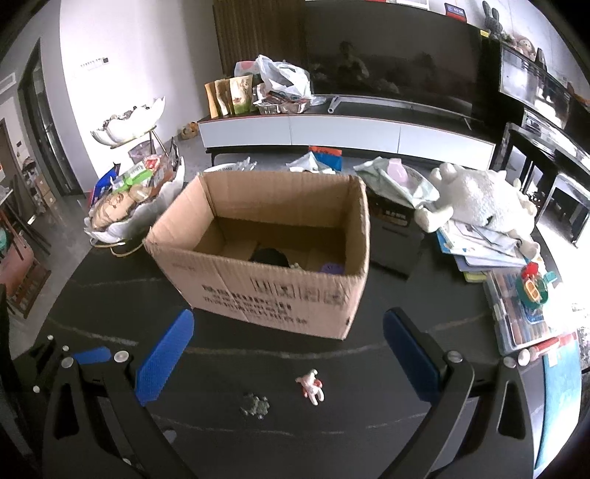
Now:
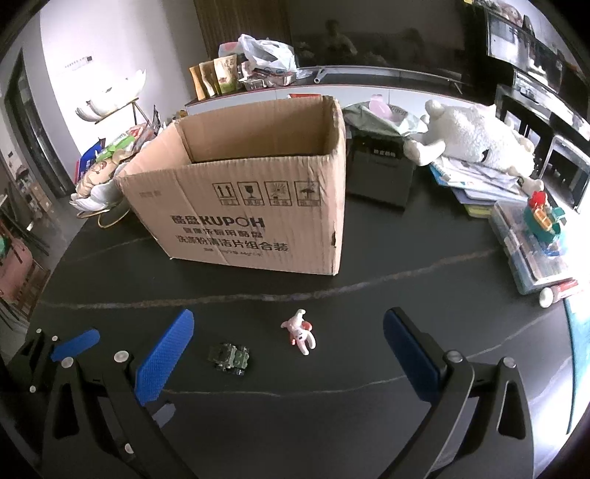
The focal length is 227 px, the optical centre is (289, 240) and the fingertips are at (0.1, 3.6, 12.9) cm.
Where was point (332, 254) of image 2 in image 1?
[344, 328]
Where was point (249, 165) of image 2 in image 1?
[288, 274]
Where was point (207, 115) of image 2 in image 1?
[232, 174]
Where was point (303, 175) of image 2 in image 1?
[333, 287]
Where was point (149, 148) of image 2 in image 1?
[175, 205]
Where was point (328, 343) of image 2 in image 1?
[335, 396]
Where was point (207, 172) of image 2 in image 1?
[247, 270]
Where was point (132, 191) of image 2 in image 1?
[162, 258]
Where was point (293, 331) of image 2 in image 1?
[306, 386]
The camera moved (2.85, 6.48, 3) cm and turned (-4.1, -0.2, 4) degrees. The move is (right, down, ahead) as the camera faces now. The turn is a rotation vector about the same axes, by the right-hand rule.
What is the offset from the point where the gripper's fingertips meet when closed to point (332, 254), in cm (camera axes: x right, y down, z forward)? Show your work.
Same point in image 1: (344, 328)
Lens distortion: too large to triangulate
Depth ≈ 21.3 cm
Right of the camera ≈ 4.2 cm
Down from the camera ≈ 1.4 cm
From the fingertips = (right, down, depth) - fingertips = (4.2, 1.4, 21.3) - (0.1, 3.6, 12.9) = (4.1, -2.2, 8.4) cm
Would the fingertips close on that exact spot? no
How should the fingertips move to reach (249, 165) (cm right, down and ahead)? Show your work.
Same point in image 1: (288, 274)
Lens distortion: small
Without the rotation = (288, 274) rotated by (4.1, 0.2, -4) degrees = (291, 258)
Parallax in y = 258 - 165 = 93 px
Pixels from centre = 258 - 240 = 18 px
Depth = (focal length · move down - pixels from centre · move ahead) / parallax = (227 · 6.48 - 18 · 3) / 93 = (1470.96 - 54) / 93 = 1416.96 / 93 = 15.2 cm
Right of the camera ≈ -2.8 cm
Down from the camera ≈ -5.3 cm
From the fingertips = (right, down, depth) - fingertips = (-2.8, -5.3, 15.2) - (0.1, 3.6, 12.9) = (-2.9, -8.9, 2.3) cm
Would the fingertips close on that exact spot? no
